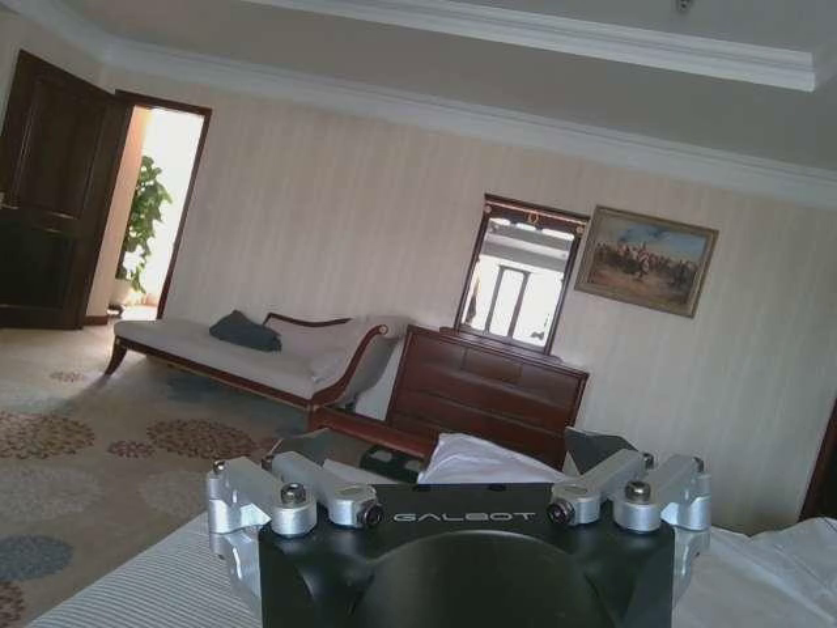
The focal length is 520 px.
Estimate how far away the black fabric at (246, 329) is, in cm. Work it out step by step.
Real span ≈ 45.6 cm
Opposite edges: (217, 321), (280, 339)
Apparent span = √((280 - 217)² + (339 - 321)²) = 66 px
Distance from the camera = focal length · real span / apparent span = 520 · 45.6 / 66 = 359.3 cm
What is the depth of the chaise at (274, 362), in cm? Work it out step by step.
Real span ≈ 182.3 cm
Opposite edges: (112, 357), (385, 366)
Apparent span = √((385 - 112)² + (366 - 357)²) = 273 px
Distance from the camera = focal length · real span / apparent span = 520 · 182.3 / 273 = 347.2 cm
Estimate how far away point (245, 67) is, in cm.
392.3
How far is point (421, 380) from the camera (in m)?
3.293
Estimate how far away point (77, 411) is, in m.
2.685
